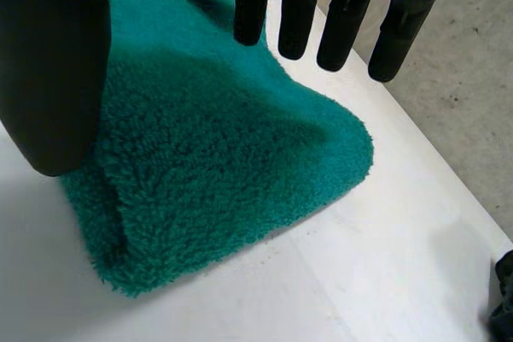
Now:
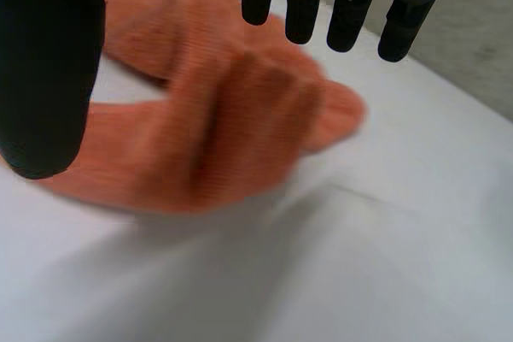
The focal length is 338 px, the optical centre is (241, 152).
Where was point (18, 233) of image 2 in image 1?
out of view
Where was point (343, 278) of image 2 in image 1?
[247, 277]
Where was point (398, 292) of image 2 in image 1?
[311, 313]
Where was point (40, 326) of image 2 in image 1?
out of view
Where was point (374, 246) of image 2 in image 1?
[297, 250]
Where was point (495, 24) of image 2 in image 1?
[468, 75]
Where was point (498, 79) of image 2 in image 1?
[456, 130]
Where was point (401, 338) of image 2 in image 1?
out of view
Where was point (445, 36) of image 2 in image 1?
[420, 74]
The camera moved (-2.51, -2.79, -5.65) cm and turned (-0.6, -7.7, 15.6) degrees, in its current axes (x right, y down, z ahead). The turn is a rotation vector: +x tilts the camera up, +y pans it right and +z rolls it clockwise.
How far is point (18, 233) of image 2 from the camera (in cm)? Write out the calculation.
In image 1: out of view, so can't triangulate
Estimated depth ≈ 16.0 cm
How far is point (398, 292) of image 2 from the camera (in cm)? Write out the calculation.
In image 1: (311, 313)
Lens distortion: small
With the camera's turn undone = (311, 313) rotated by (0.6, 7.7, -15.6) degrees = (402, 284)
Shift in y = 284 - 292 = -8 px, too small to triangulate
Estimated depth ≈ 21.3 cm
